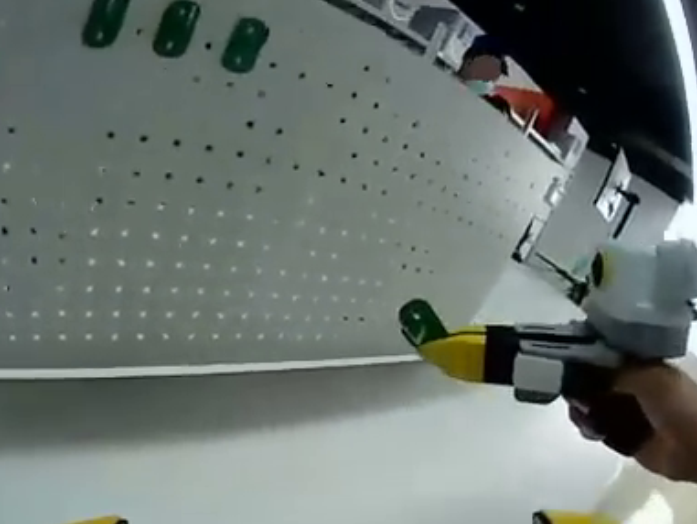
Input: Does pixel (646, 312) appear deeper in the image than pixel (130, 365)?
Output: no
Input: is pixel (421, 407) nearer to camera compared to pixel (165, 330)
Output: no
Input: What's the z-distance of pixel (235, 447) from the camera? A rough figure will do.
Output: Estimated at 311 millimeters.
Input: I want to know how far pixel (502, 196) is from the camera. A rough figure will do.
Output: 489 millimeters from the camera.
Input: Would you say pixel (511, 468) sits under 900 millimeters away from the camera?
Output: yes
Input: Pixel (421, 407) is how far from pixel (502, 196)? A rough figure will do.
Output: Roughly 303 millimeters.
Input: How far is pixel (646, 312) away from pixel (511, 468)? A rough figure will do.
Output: Close to 363 millimeters.
